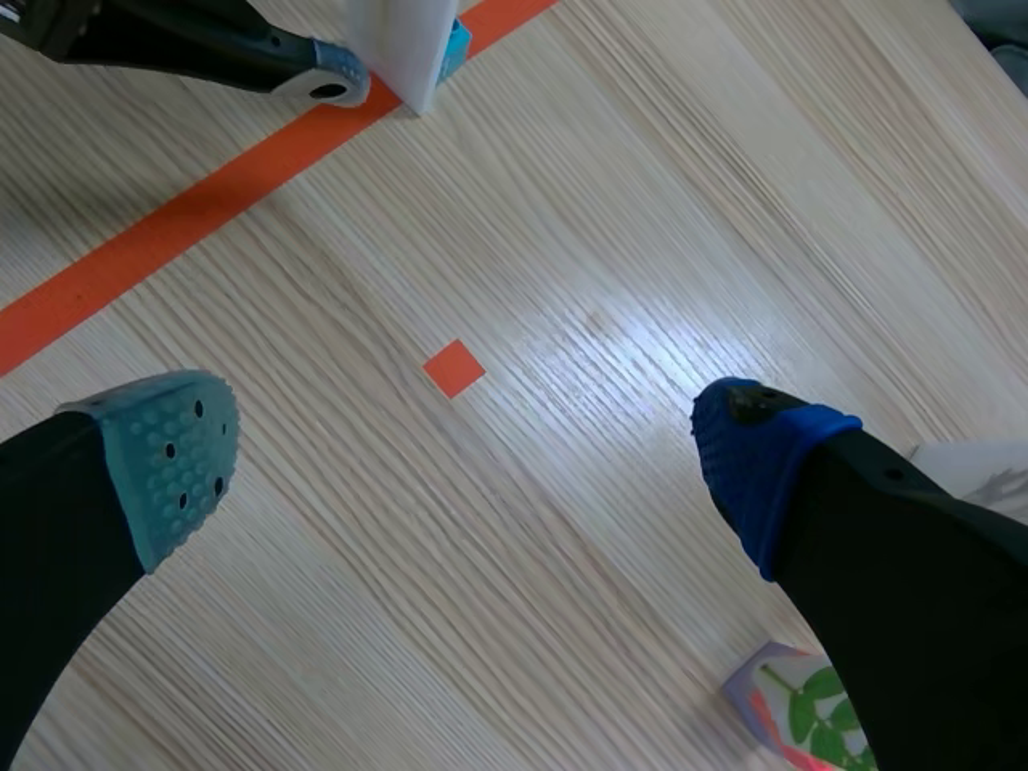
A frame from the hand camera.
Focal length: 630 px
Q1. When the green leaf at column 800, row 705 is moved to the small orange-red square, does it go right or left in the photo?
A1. left

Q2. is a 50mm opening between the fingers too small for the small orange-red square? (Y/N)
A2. N

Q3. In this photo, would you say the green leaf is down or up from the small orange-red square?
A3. down

